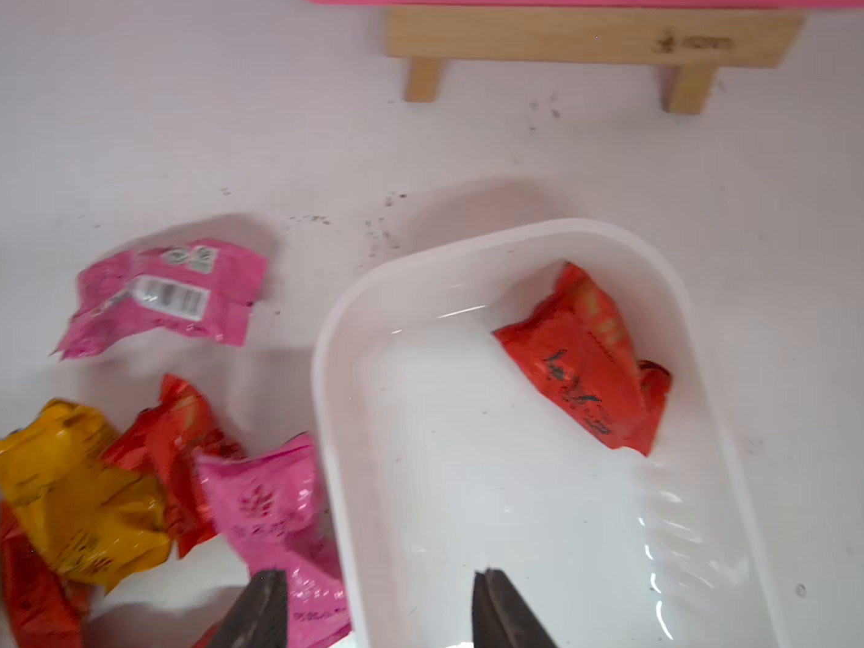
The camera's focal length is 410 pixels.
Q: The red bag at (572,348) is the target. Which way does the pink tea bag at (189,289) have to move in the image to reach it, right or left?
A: right
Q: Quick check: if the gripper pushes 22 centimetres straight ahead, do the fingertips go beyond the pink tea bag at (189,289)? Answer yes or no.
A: yes
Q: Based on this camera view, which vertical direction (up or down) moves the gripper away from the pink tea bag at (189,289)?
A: down
